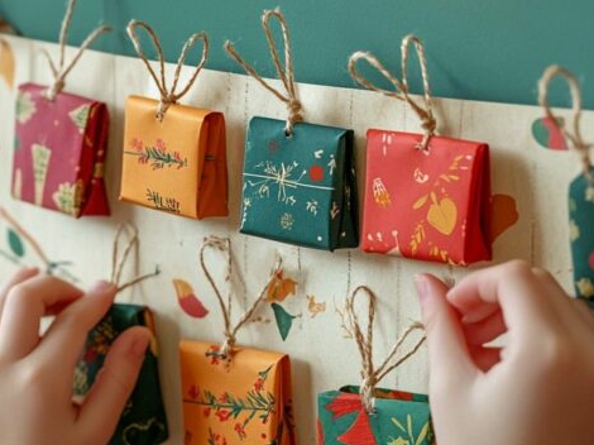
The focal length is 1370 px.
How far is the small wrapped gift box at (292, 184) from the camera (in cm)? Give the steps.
Opposite edges: (302, 121), (302, 248)
True size ≈ 6.5 cm
Size in pixels = 248 − 121 = 127 px
Distance = focal length × true size / size in pixels = 1370 × 6.5 / 127 = 70.1 cm
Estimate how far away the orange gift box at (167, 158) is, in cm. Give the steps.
Opposite edges: (176, 104), (176, 216)
True size ≈ 6.2 cm
Size in pixels = 216 − 104 = 112 px
Distance = focal length × true size / size in pixels = 1370 × 6.2 / 112 = 75.8 cm
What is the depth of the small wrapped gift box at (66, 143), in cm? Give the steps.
Opposite edges: (63, 90), (64, 215)
True size ≈ 7.6 cm
Size in pixels = √((64 − 63)² + (215 − 90)²) = 125 px
Distance = focal length × true size / size in pixels = 1370 × 7.6 / 125 = 83.3 cm
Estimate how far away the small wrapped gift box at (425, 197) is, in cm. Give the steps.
Opposite edges: (437, 134), (437, 264)
True size ≈ 6.3 cm
Size in pixels = 264 − 134 = 130 px
Distance = focal length × true size / size in pixels = 1370 × 6.3 / 130 = 66.4 cm
